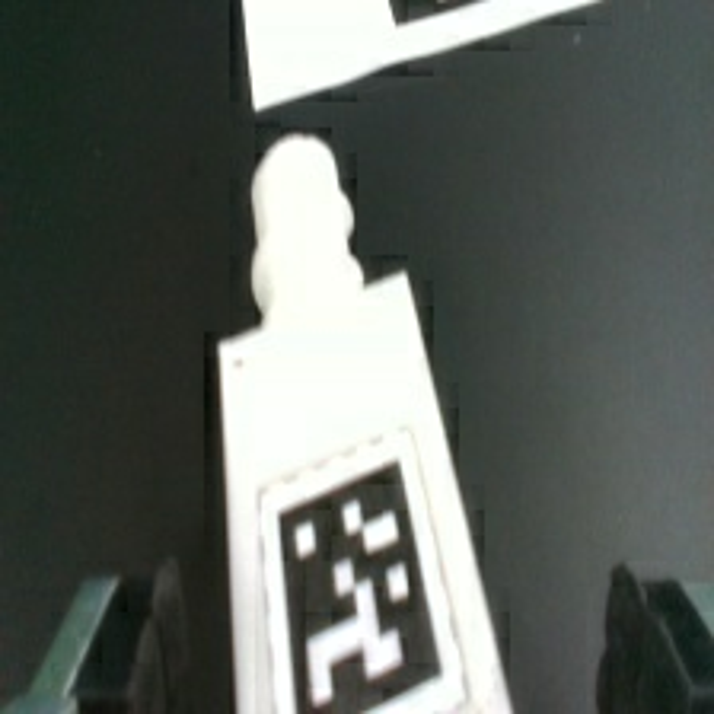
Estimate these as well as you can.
Input: What's the camera's distance to the spot at (584, 651), in inches? Round it. Don't use digits.
Output: four inches
Input: How far is the spot at (218, 543) from where the picture was taken, in inches? Round it. Don't use digits.
Output: four inches
Input: How far off is the spot at (282, 71) from whoever took this picture, in inches? Round it. Don't use digits.
Output: seven inches
Input: How far is the spot at (460, 68) from where the picture was taken, in inches? Round it. Don't use digits.
Output: seven inches
